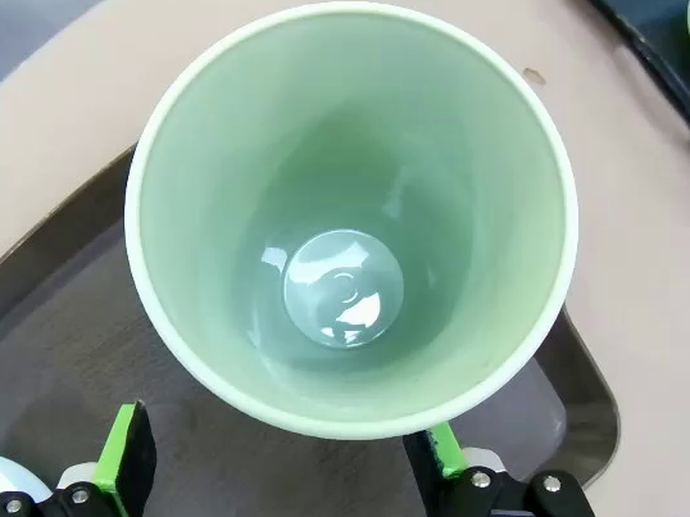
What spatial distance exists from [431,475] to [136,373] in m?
0.186

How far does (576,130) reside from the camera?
0.268m

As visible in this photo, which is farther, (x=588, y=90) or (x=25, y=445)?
(x=588, y=90)

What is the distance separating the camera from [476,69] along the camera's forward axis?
0.316 feet

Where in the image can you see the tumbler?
[353,217]

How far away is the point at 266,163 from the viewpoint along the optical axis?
0.136m

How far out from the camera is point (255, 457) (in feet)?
0.754

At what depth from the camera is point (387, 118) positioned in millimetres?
129

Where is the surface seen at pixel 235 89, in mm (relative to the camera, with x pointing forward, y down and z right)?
(103, -40, -25)

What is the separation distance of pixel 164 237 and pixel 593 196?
0.256m

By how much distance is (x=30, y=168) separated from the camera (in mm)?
260

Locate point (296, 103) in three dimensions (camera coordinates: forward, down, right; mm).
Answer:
(121, -42, -13)

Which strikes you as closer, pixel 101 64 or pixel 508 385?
pixel 508 385

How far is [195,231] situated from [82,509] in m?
0.074

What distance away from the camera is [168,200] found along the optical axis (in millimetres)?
98

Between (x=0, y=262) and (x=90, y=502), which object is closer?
(x=90, y=502)

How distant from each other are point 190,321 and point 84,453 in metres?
0.205

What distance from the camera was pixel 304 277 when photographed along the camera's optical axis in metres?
0.209
